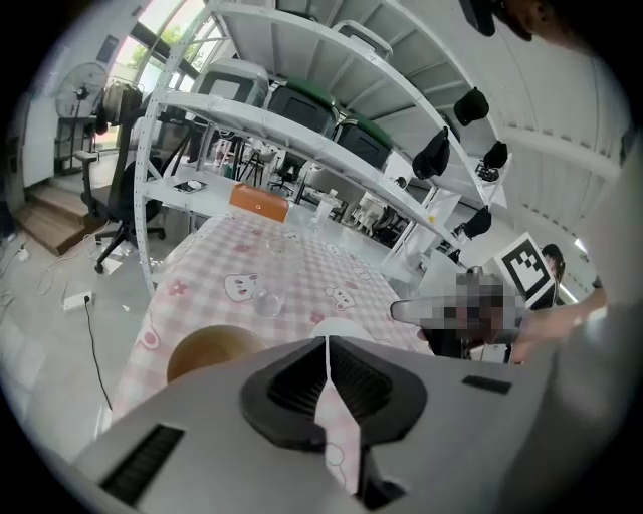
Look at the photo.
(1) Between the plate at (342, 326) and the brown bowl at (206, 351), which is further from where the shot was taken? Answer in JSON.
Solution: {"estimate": "plate"}
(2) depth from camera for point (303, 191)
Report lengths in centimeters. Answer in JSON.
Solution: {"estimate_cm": 138.2}
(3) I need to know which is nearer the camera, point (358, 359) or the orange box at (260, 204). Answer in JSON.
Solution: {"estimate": "point (358, 359)"}
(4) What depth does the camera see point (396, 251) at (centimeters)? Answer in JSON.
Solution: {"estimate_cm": 163.6}
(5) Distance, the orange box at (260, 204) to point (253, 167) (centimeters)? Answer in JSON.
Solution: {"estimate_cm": 322.9}
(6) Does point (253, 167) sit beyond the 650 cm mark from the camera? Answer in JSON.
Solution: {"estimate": false}
